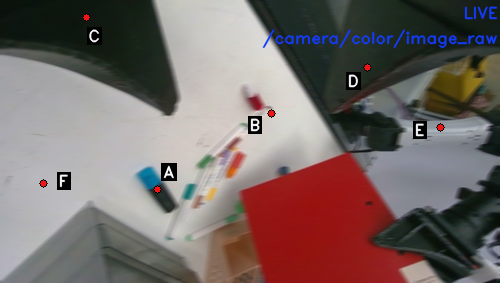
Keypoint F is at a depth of 34.2 cm.
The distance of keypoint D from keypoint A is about 40.8 cm.
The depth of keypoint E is 59.7 cm.
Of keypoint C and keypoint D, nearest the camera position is keypoint C.
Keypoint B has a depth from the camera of 54.8 cm.
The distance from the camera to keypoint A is 43.2 cm.
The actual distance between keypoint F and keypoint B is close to 40.2 cm.
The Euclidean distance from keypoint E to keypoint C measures 72.6 cm.
